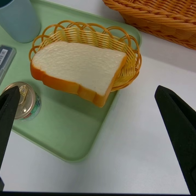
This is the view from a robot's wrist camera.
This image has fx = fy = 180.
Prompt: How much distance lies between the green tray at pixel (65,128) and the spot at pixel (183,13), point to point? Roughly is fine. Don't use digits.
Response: Two hundred ninety-seven millimetres

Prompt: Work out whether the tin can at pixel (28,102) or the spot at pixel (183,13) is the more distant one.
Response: The spot at pixel (183,13)

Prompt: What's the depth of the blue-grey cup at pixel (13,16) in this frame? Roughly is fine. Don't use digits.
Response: Two hundred seventy-three millimetres

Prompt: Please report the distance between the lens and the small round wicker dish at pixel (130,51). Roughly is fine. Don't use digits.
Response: Two hundred ninety millimetres

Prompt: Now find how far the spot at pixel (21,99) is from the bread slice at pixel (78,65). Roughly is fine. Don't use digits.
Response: One hundred fourteen millimetres

